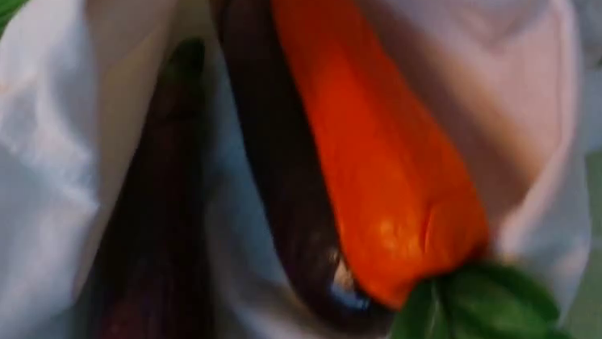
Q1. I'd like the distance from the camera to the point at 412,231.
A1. I'd say 0.192m.

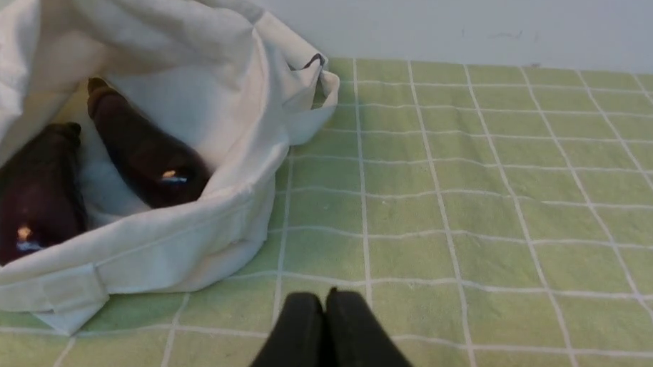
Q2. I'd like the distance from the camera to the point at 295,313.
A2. I'd say 0.095m.

